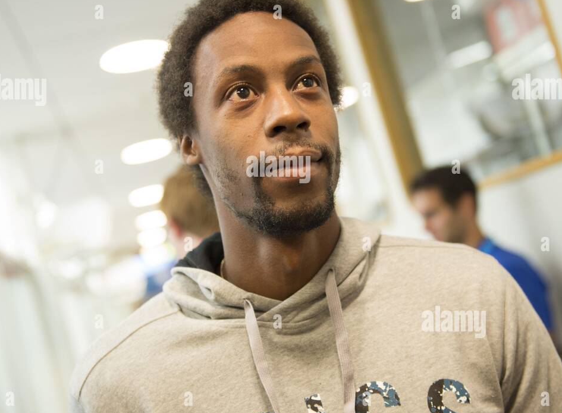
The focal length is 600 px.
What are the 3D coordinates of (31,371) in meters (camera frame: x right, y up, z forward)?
(-1.75, -1.16, 4.25)

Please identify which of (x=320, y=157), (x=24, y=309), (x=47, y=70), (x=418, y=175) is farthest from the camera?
(x=24, y=309)

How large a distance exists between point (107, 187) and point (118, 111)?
1974 millimetres

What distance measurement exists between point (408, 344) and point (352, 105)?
2.17 m

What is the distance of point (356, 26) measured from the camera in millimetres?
2632

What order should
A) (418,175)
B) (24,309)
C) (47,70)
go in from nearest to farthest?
1. (418,175)
2. (47,70)
3. (24,309)

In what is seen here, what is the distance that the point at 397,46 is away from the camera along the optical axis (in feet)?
8.46

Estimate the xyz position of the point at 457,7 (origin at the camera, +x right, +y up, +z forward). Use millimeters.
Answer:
(631, 711, 2142)

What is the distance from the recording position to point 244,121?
77cm

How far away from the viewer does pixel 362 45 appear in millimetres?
2639

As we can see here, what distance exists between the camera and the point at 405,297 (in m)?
0.81

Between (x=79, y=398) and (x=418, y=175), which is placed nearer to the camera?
(x=79, y=398)

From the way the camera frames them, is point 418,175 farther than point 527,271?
Yes

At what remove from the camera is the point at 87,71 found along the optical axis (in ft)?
9.83

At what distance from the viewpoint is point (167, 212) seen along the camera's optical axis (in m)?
1.74

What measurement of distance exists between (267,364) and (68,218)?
5378 millimetres

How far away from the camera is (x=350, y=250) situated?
85 centimetres

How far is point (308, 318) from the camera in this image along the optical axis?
2.63ft

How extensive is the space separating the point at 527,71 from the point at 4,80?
248 centimetres

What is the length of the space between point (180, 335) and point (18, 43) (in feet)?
7.32

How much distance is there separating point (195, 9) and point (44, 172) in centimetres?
412

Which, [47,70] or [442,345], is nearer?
[442,345]

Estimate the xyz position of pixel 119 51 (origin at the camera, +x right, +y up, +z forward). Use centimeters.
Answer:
(-76, 73, 282)
